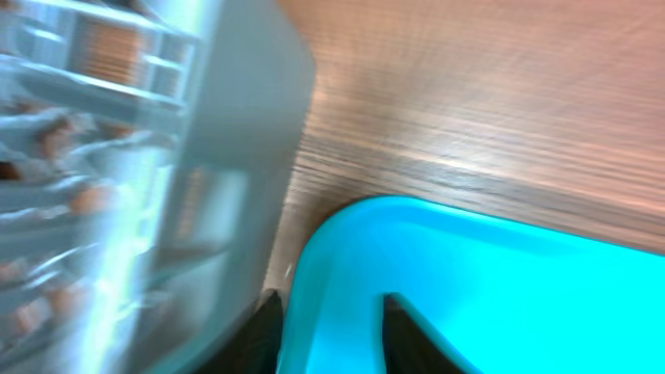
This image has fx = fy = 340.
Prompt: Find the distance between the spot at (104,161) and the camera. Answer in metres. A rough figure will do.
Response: That's 0.18 metres.

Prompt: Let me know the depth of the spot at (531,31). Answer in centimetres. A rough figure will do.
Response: Looks like 16 centimetres.

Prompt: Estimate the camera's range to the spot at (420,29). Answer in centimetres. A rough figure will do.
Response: The depth is 17 centimetres.

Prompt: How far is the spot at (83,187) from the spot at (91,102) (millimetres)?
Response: 46 millimetres or so.

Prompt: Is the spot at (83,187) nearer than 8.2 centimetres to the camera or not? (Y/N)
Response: N

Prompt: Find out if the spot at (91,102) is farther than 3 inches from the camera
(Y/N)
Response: Y

